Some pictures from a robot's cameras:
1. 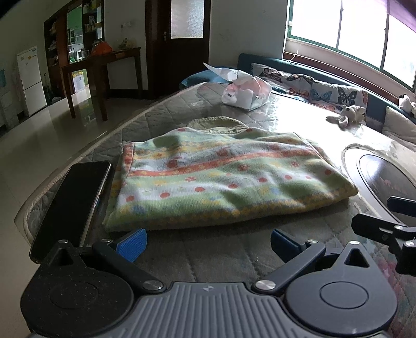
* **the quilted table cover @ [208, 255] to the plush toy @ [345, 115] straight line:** 0.568 m
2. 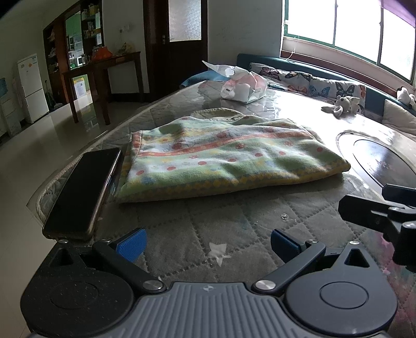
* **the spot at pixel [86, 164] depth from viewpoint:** 0.246 m
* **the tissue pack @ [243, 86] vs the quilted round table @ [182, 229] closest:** the quilted round table
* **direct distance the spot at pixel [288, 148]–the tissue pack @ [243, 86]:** 0.257 m
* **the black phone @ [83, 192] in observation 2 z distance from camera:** 0.204 m
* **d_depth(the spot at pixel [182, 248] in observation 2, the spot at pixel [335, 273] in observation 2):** 0.109 m
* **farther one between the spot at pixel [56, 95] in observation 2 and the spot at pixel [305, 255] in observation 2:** the spot at pixel [56, 95] in observation 2
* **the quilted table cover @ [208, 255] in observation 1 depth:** 0.170 m
